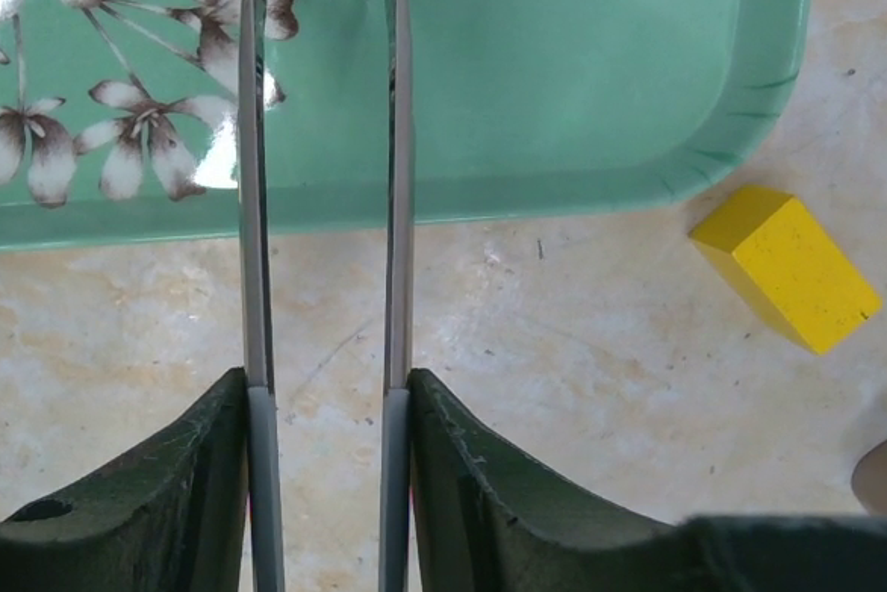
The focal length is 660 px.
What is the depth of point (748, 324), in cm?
23.0
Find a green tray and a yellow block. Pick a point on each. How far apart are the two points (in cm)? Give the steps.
Green tray: at (610, 34), depth ≈ 19.8 cm
Yellow block: at (762, 239), depth ≈ 19.5 cm
Offset in the image plane ≈ 7.7 cm
Depth offset = 19.8 − 19.5 = 0.3 cm
Straight-line distance = √(offset in the image plane² + depth offset²) = √(7.7² + 0.3²) = 7.7 cm
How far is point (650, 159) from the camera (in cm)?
20.8
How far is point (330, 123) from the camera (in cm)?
20.3
